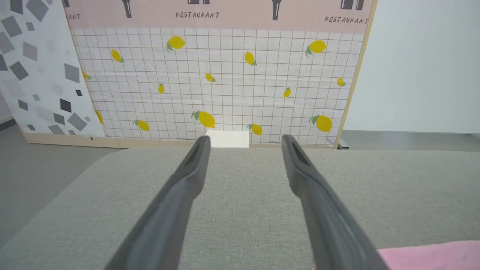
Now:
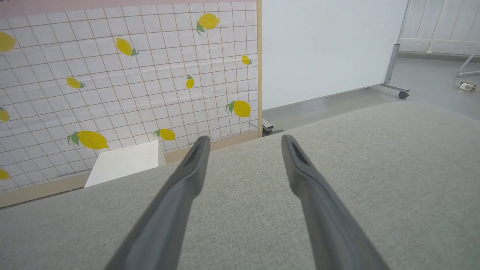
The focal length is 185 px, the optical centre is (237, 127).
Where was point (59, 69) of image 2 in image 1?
[203, 66]
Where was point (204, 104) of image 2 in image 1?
[292, 112]
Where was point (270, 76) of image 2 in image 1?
[358, 100]
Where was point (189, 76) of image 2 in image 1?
[288, 87]
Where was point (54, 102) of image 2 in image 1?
[193, 88]
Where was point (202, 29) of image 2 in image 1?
[310, 52]
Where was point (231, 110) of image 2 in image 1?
[313, 122]
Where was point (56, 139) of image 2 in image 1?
[185, 112]
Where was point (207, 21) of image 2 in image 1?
[316, 47]
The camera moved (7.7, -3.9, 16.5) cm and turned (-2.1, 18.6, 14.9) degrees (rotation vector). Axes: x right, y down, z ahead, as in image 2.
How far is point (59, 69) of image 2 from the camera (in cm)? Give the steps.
Same point in image 1: (203, 66)
Lens distortion: too large to triangulate
Estimated depth: about 53.5 cm
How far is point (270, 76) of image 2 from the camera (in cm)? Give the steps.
Same point in image 1: (358, 100)
Lens distortion: small
Corrected for the turn = (358, 100) rotated by (2.1, -18.6, -14.9) degrees = (276, 78)
Shift in x = 276 - 270 = 6 px, too small to triangulate
Estimated depth: about 100.3 cm
